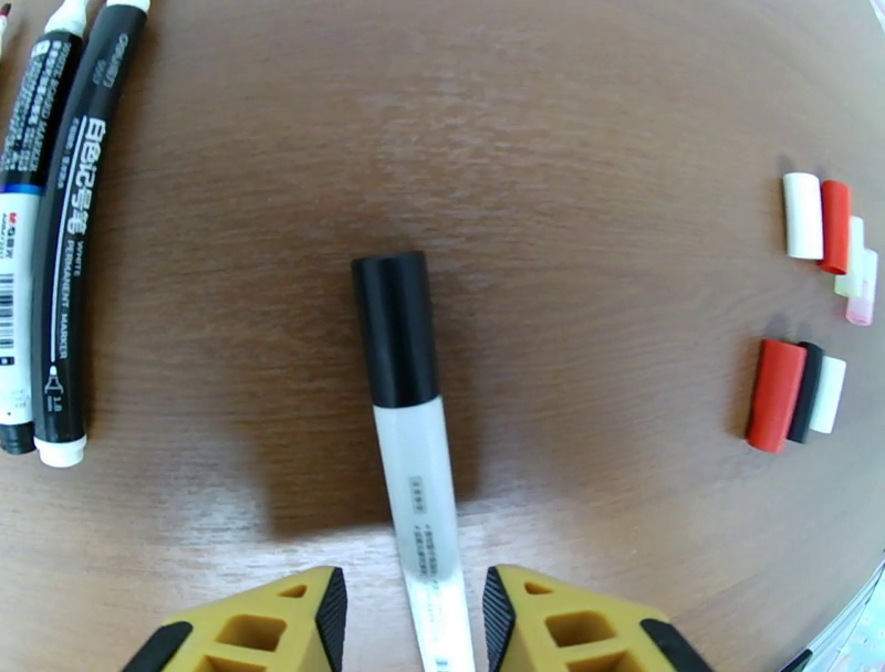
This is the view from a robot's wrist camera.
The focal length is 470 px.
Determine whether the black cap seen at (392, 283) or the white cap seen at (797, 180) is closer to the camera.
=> Closer: the black cap
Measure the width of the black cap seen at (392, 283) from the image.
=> Around 1.4 cm across.
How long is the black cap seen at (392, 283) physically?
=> About 3.0 cm.
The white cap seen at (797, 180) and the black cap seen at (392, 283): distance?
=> Roughly 15.1 cm.
